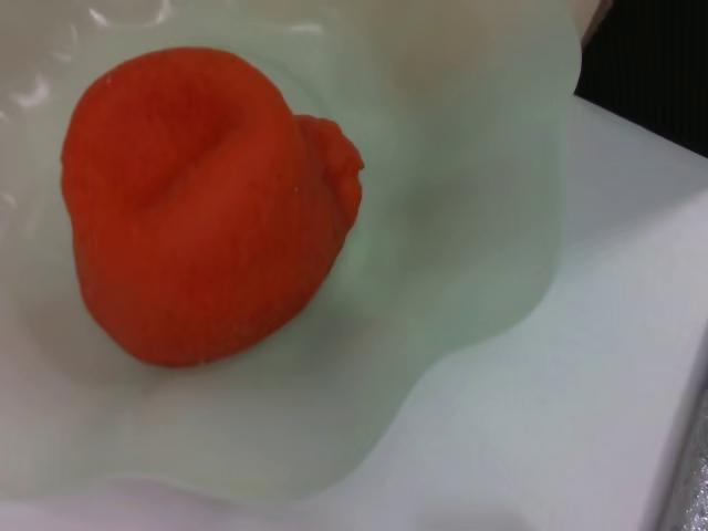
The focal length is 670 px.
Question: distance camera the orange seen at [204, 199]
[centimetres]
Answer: 15.6

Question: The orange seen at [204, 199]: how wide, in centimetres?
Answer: 7.1

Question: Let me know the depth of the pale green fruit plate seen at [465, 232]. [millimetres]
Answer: 196

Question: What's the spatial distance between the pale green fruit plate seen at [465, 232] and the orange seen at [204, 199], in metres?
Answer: 0.079

